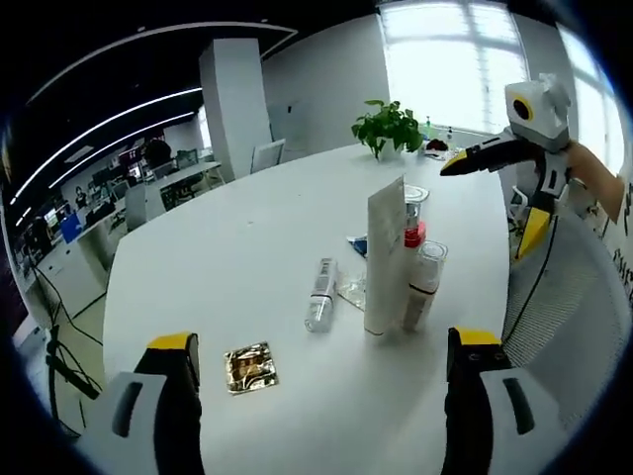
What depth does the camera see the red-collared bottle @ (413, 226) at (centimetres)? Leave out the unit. 18.3
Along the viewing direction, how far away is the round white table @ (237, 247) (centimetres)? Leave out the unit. 44.8
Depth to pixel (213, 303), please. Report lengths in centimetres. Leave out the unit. 30.5
